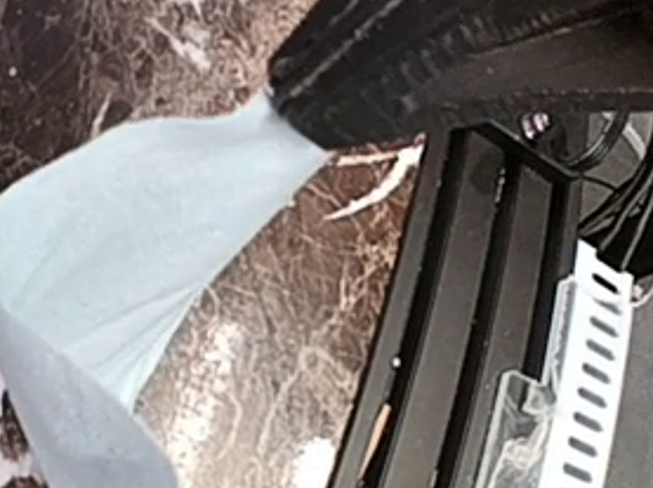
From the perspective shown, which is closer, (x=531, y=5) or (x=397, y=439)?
(x=531, y=5)

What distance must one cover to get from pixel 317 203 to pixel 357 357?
5.6 centimetres

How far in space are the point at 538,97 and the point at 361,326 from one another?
0.171 metres

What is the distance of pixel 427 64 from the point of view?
10.6 centimetres

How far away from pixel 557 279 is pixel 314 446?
0.138 m

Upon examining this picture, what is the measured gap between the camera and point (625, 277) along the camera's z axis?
362mm

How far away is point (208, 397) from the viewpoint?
246 mm

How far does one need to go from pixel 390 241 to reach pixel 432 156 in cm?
4.6

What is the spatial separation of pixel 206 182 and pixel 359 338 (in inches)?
6.76

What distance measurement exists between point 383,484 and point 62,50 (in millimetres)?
182

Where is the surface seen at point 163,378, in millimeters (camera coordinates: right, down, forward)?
(-49, 41, 241)

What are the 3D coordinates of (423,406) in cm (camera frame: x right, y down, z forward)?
(3.5, 5.8, 28.6)

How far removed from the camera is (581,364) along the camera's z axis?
329 mm

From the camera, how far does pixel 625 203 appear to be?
14.82 inches

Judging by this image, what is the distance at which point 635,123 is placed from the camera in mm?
396

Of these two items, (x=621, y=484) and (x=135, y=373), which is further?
(x=621, y=484)

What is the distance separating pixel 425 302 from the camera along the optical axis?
302 mm

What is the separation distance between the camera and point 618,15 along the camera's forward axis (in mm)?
118

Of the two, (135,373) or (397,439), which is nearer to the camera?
(135,373)

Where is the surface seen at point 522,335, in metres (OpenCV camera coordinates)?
(0.079, 0.037, 0.320)

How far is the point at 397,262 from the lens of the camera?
30.0 cm

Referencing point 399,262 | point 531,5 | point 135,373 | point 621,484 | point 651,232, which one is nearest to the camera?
point 531,5

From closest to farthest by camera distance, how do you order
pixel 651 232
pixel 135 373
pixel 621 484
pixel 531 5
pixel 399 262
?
pixel 531 5
pixel 135 373
pixel 399 262
pixel 621 484
pixel 651 232
